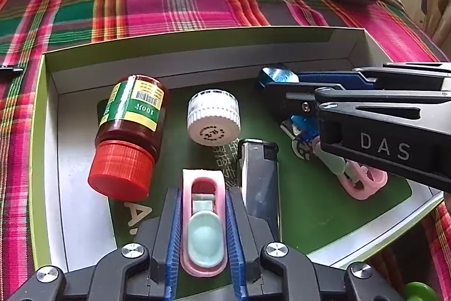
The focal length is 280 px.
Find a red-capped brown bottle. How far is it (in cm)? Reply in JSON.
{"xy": [128, 128], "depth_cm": 11.7}
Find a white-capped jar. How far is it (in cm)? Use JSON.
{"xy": [214, 117], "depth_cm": 13.5}
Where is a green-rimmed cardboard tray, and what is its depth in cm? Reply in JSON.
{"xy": [200, 38], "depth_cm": 16.4}
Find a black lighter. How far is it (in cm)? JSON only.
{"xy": [259, 173], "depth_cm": 13.5}
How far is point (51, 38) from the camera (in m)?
0.197
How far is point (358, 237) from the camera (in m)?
0.129
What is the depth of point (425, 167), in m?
0.061
